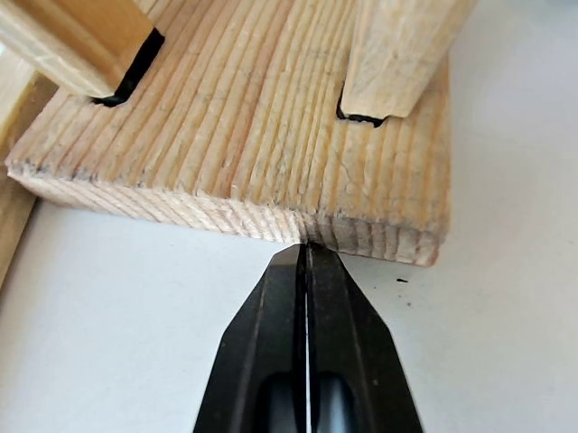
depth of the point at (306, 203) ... 7.9 centimetres
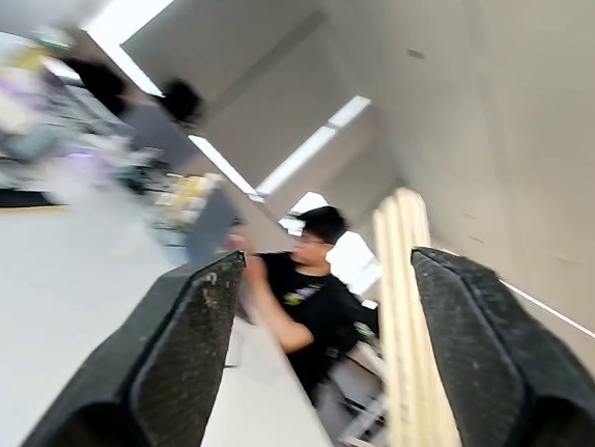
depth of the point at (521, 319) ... 5.5 centimetres
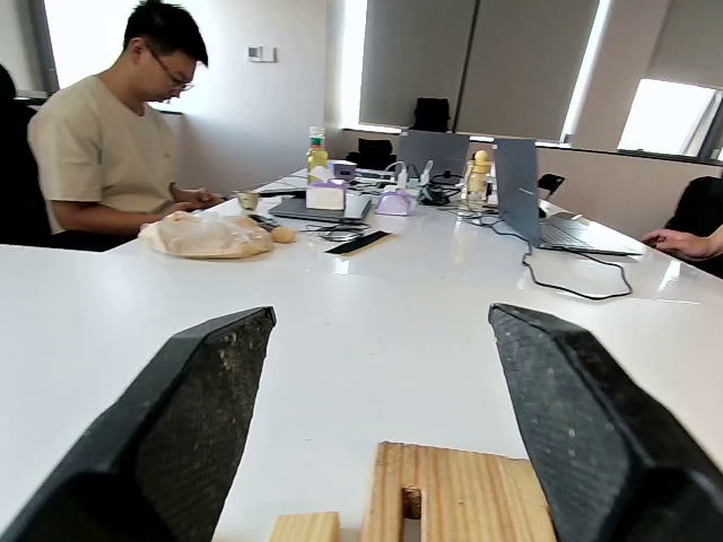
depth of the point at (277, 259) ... 60.8 centimetres
